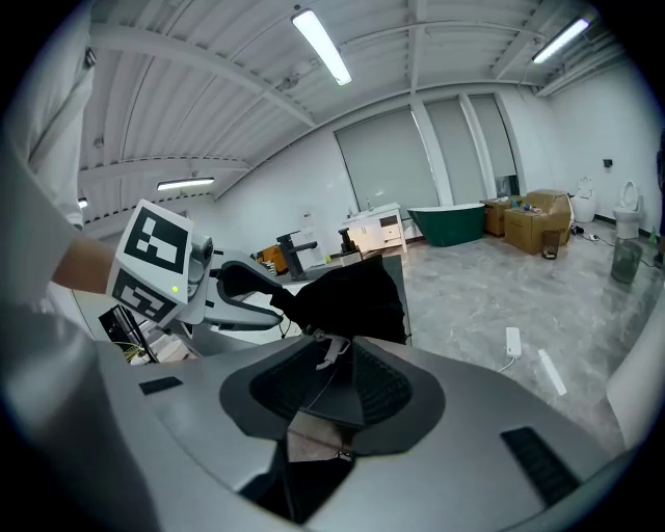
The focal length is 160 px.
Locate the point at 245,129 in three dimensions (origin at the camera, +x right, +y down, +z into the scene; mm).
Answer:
(-1520, -2251, 2055)

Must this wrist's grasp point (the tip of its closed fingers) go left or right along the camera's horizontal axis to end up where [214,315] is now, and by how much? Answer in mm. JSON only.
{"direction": "left", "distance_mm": 116}

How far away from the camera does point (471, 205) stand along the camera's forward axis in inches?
76.76

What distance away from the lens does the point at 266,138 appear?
261.4 cm

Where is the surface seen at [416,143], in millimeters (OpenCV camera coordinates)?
(1516, -2122, 2321)

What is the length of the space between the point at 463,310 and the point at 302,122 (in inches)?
148.07

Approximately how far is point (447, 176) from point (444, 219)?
1018mm

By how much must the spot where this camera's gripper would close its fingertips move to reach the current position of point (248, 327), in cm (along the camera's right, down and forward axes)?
(-9.3, 2.8, 5.8)

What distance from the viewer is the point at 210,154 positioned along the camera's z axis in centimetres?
224.2

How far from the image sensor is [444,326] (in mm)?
961

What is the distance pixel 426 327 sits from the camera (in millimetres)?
1025

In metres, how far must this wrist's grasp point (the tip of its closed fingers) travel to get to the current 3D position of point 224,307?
0.118

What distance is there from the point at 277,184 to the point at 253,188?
84.1cm

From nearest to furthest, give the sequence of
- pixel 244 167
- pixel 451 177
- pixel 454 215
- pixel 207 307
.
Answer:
1. pixel 207 307
2. pixel 454 215
3. pixel 451 177
4. pixel 244 167

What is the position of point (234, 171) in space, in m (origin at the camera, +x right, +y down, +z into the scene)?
(-2.654, -2.337, 3.494)

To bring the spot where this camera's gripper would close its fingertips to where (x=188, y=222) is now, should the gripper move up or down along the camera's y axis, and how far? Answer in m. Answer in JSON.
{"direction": "up", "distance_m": 0.091}

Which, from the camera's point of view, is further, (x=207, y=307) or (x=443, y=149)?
(x=443, y=149)

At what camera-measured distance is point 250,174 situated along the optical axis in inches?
138.96

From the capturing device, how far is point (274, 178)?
336.8 centimetres

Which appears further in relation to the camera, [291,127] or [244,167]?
[244,167]

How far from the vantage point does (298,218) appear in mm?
3513

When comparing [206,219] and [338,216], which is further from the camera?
[206,219]

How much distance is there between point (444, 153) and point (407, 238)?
175.9cm

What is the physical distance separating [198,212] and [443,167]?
6.186 metres

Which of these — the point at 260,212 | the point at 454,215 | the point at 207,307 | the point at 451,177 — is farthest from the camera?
the point at 260,212

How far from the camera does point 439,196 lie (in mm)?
2494

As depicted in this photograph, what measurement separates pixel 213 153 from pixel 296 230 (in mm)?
2416
